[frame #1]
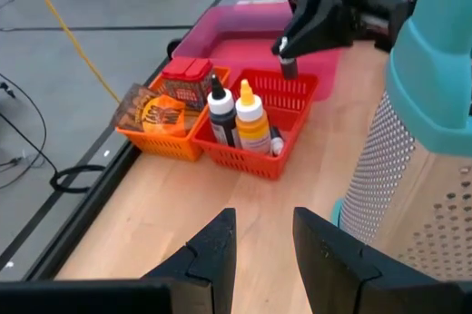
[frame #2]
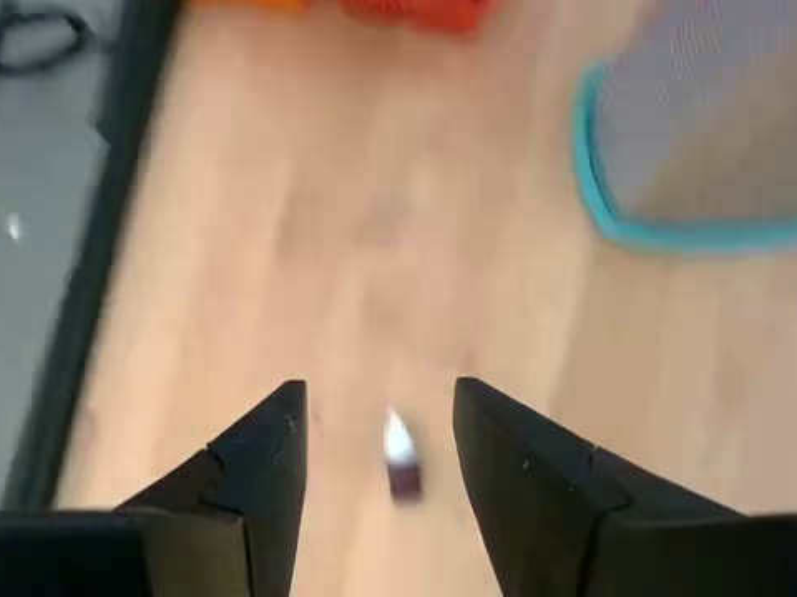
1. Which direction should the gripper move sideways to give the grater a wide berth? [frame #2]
left
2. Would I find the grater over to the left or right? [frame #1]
right
